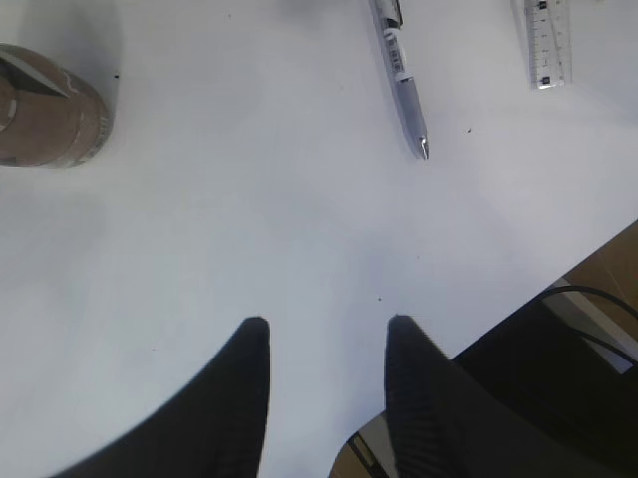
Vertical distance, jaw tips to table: 21.7 centimeters
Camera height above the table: 33.2 centimeters
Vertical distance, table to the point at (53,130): 8.0 centimeters
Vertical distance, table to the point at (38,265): 0.0 centimeters
